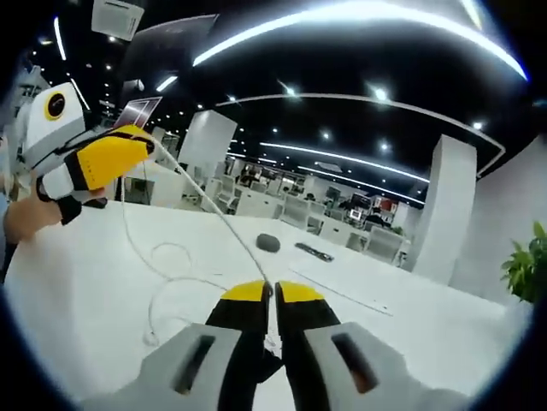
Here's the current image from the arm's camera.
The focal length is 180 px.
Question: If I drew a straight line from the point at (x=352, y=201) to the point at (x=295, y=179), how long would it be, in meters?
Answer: approx 1.683 meters

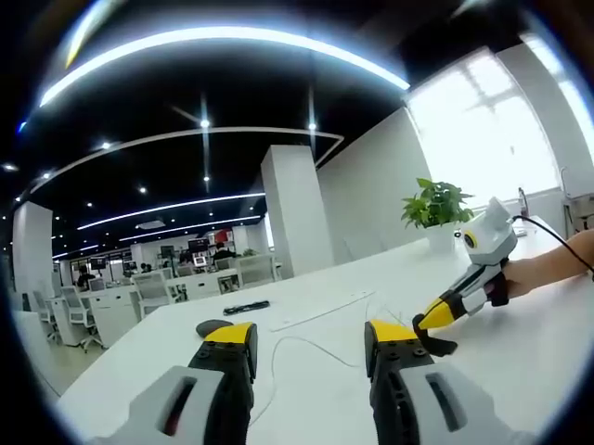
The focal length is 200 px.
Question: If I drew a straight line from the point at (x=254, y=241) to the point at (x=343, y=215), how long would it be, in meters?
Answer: approx 2.211 meters

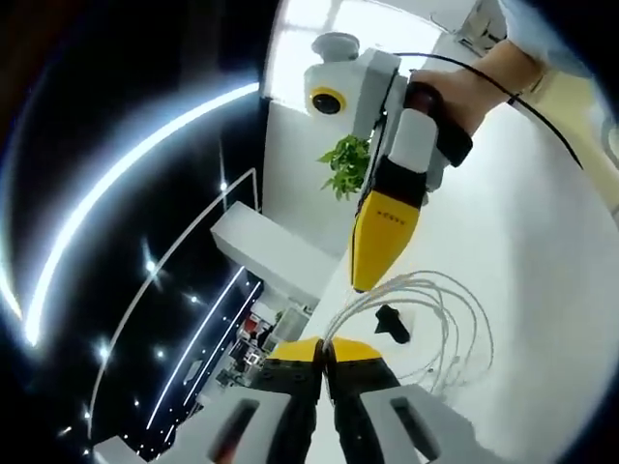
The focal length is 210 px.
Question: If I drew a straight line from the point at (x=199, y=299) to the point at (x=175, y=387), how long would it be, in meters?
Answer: approx 2.926 meters

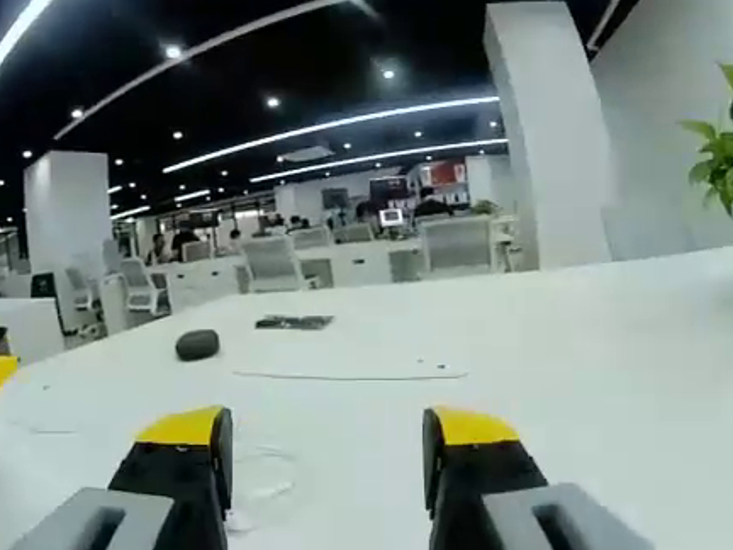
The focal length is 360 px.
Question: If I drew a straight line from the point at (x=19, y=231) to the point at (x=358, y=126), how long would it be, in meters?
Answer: approx 5.019 meters

